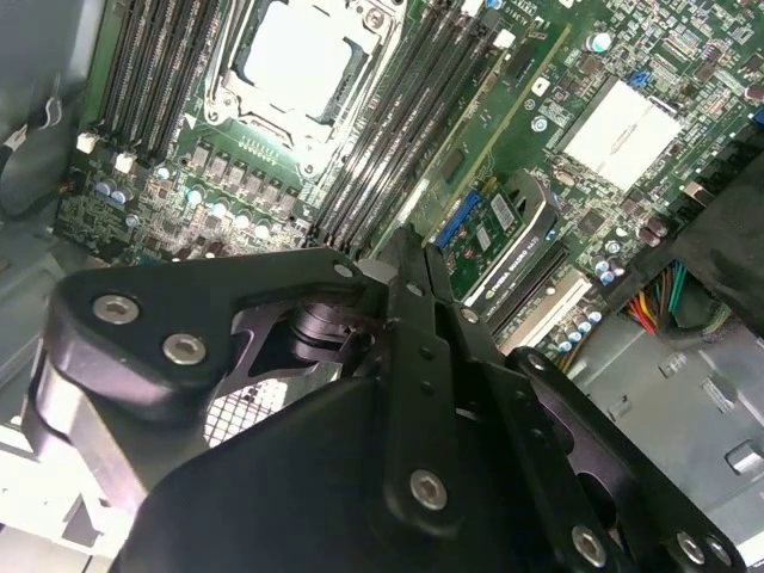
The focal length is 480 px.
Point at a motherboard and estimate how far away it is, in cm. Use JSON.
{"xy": [540, 136], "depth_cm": 24.8}
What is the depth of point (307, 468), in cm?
6.8
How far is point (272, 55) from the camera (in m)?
0.225
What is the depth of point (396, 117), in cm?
24.4
